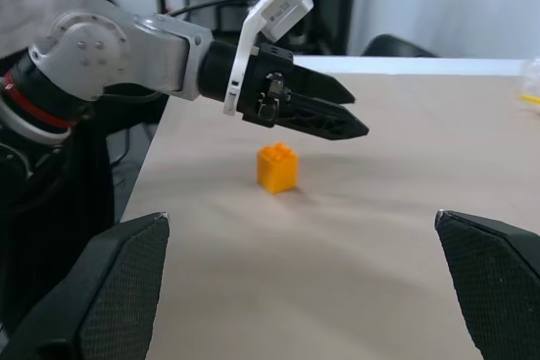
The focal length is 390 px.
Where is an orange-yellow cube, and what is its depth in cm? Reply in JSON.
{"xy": [278, 166], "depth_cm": 35.9}
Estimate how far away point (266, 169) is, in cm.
36.7
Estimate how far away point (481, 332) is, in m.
0.081
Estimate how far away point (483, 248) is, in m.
0.081
